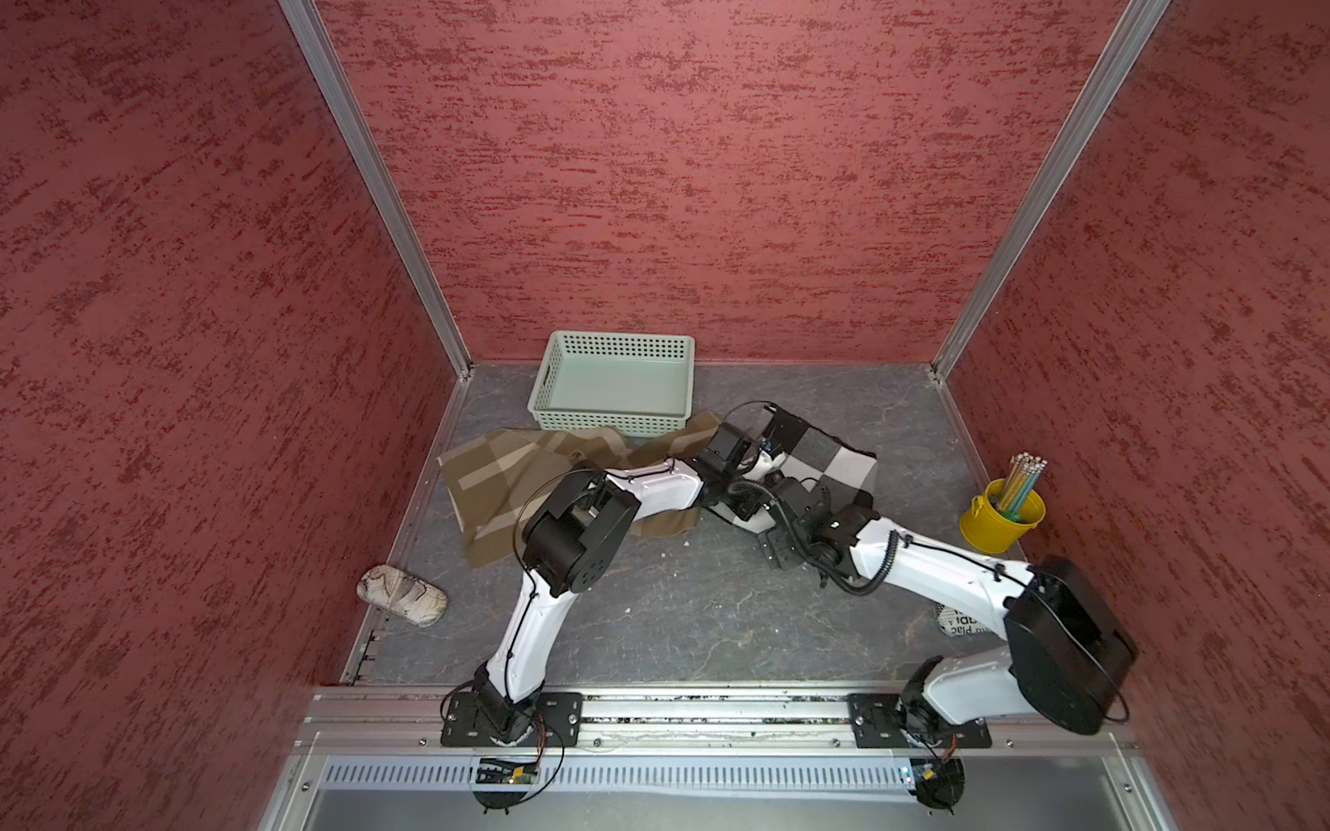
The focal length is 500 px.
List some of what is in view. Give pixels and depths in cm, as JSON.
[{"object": "rolled beige patterned cloth", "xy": [420, 601], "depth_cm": 83.8}, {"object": "bundle of coloured pencils", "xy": [1024, 469], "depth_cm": 84.7}]
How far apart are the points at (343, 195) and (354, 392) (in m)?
0.328
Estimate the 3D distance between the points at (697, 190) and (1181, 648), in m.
0.998
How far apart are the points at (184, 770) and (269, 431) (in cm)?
39.8
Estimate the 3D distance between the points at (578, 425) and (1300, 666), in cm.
106.5
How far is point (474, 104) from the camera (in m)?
0.816
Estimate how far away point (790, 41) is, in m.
0.742
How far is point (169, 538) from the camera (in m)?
0.551
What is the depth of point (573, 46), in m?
0.749
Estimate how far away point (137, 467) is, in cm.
51.8
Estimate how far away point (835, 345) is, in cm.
122.7
